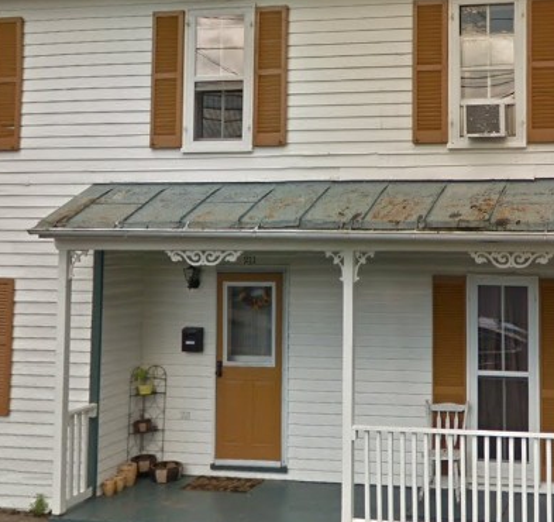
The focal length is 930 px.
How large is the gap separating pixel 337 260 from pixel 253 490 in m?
2.72

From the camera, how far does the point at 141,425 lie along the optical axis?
10.00 meters

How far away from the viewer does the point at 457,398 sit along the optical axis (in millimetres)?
9242

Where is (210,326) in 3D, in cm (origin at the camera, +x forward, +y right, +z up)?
(1004, -72, -70)

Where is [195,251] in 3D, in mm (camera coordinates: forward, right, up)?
(8495, -751, 86)

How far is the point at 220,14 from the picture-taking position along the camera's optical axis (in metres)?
9.50

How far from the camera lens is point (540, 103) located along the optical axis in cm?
874

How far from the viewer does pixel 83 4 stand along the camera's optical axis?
9.67 m

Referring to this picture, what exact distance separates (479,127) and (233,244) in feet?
8.53

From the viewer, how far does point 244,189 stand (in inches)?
361

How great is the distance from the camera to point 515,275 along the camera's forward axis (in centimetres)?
921

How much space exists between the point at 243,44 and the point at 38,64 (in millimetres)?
2232

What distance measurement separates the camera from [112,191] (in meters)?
9.41

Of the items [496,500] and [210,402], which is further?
[210,402]

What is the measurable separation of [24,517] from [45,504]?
234mm

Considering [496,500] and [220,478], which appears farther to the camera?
[220,478]

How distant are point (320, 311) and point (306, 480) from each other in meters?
1.73

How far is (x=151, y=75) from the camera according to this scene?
31.4ft

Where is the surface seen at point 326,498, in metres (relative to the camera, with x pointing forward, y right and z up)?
(9.07, 0.46, -2.26)

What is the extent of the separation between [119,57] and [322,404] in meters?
4.20
